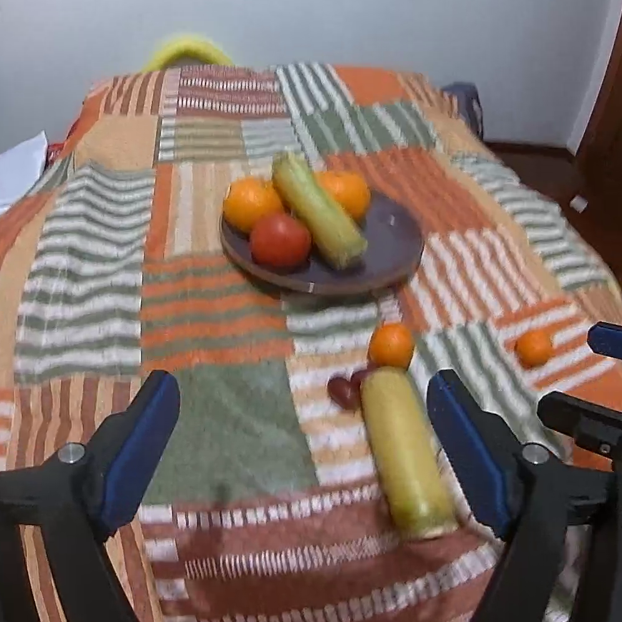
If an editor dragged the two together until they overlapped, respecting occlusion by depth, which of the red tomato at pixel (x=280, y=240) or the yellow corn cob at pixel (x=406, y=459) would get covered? The red tomato
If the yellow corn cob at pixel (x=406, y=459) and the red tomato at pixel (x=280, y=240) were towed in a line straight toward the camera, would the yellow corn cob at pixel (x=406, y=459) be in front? Yes
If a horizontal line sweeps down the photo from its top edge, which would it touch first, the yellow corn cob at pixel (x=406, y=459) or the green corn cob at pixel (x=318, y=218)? The green corn cob
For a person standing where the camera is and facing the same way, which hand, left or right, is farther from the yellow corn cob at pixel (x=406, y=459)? Left
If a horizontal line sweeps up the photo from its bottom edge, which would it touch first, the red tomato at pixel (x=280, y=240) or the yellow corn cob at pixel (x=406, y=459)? The yellow corn cob
